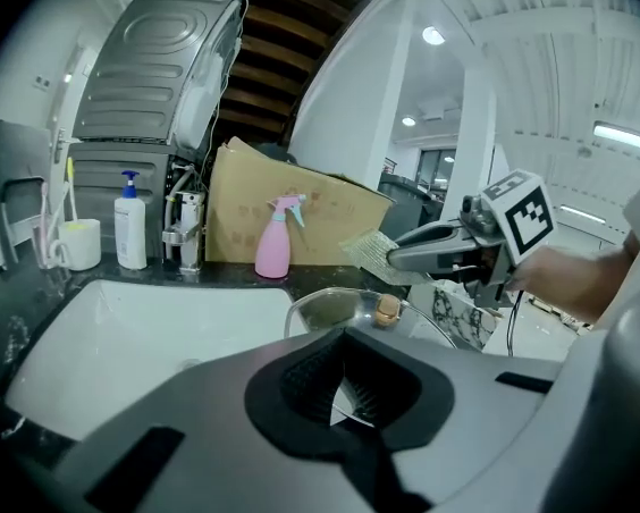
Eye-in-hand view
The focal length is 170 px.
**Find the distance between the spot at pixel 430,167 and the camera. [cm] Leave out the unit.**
504.4

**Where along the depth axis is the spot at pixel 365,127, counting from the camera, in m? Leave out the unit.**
0.738

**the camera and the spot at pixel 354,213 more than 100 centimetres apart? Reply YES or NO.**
NO

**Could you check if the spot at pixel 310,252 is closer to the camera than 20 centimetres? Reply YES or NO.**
NO

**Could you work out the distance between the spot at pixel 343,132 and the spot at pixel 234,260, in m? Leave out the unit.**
0.995

